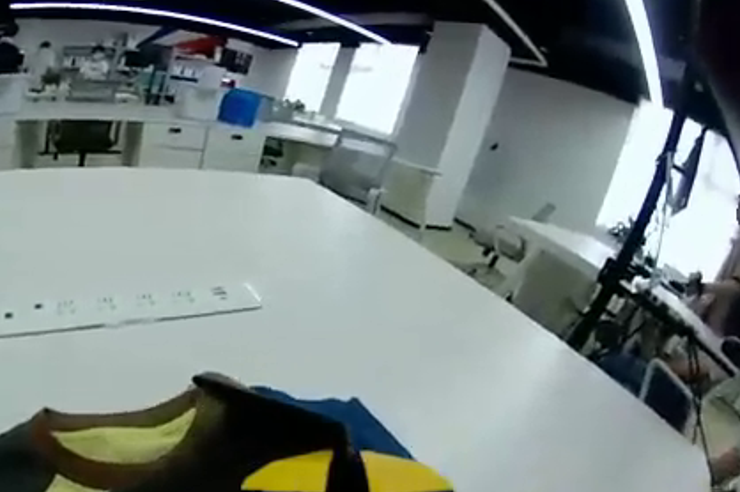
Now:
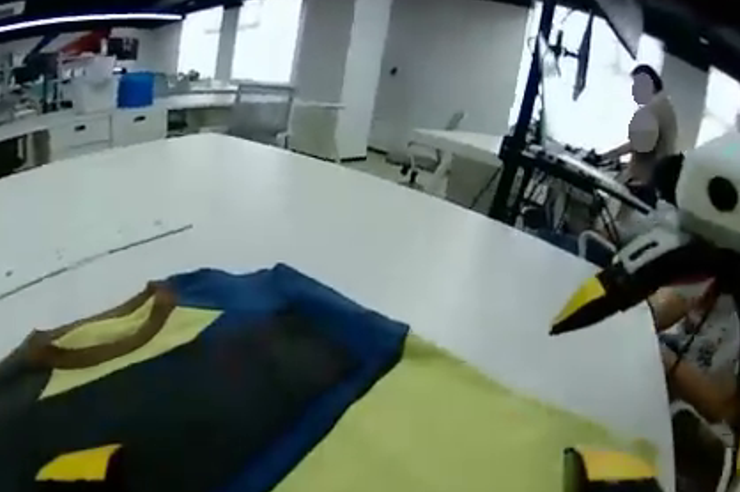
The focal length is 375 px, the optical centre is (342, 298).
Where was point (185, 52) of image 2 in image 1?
[295, 80]
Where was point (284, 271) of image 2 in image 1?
[357, 410]
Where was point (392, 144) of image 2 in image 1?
[479, 221]
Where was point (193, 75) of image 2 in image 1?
[299, 105]
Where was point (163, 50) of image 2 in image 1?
[275, 73]
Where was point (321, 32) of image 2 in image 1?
[430, 92]
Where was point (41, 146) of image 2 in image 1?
[134, 135]
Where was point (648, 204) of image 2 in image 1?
[736, 365]
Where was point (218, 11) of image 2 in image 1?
[335, 47]
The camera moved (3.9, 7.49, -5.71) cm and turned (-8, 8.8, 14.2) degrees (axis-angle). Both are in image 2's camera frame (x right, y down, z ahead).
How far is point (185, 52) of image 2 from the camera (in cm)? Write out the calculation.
Match in image 1: (295, 80)
Lens distortion: too large to triangulate
Estimated depth ≈ 535.3 cm
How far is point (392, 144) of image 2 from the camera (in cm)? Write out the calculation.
Match in image 1: (479, 221)
Lens distortion: too large to triangulate
Estimated depth ≈ 492.7 cm
